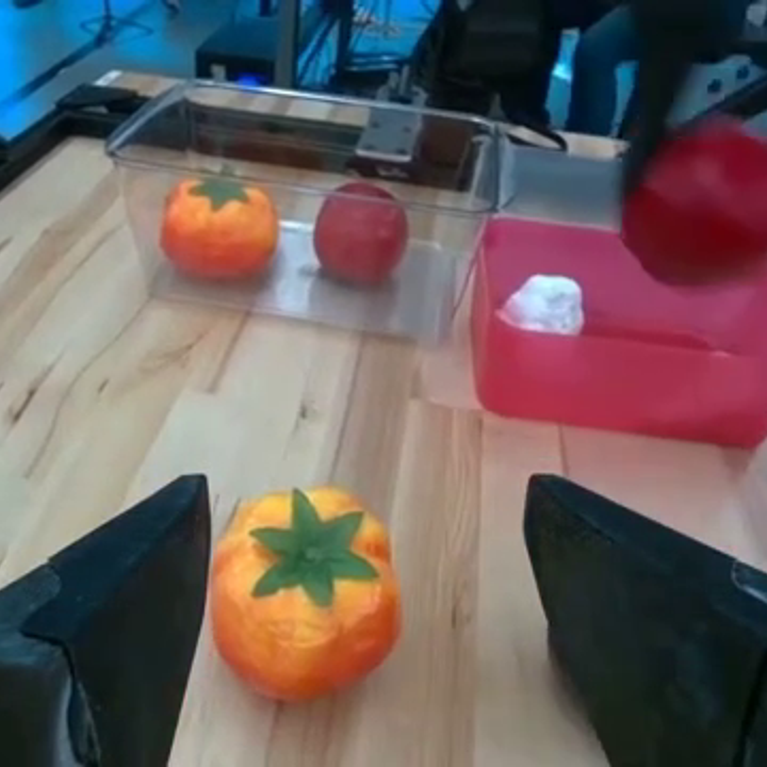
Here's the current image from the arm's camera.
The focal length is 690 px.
What left-right shift would put the TCP in line with the white garlic bulb located at [542, 303] (metres)? Count right as positive. Answer: +0.128
Along the viewing direction, how far away is the white garlic bulb located at [542, 303] (metres)? Answer: 0.405
